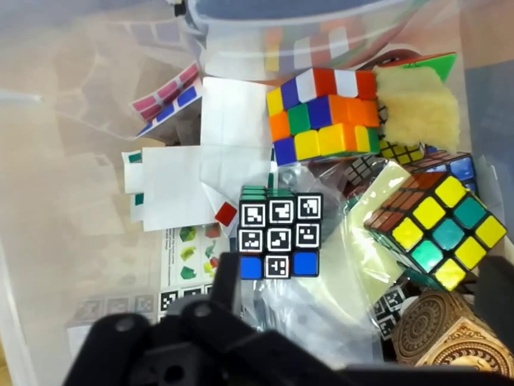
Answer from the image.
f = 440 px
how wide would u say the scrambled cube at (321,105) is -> 7.9 cm, roughly.
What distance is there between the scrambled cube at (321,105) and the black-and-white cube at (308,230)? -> Approximately 8.1 cm.
